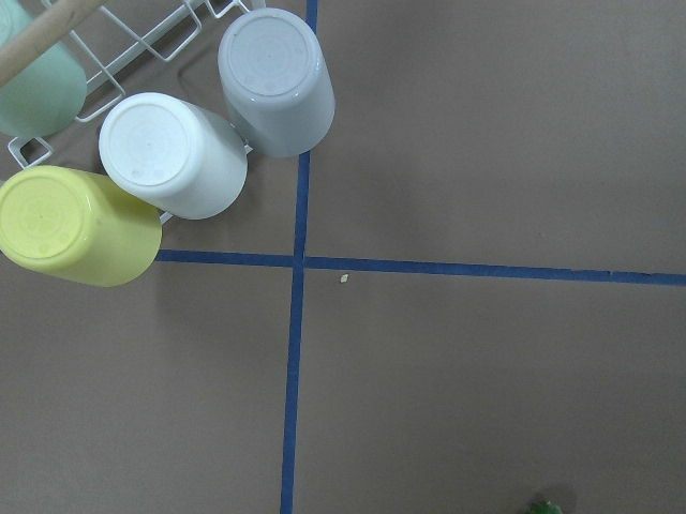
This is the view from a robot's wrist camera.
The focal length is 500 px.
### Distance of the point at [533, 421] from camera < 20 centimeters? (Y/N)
N

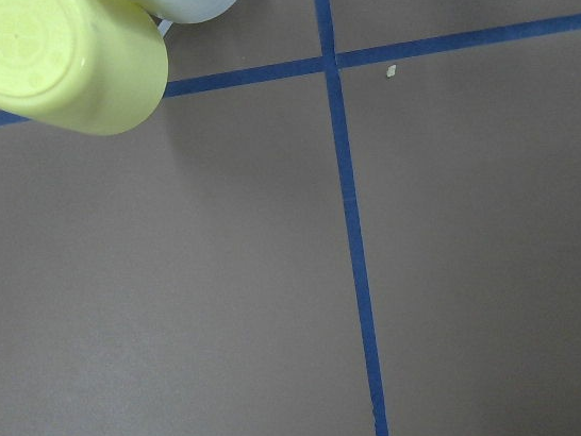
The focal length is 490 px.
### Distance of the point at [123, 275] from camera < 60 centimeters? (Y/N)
Y

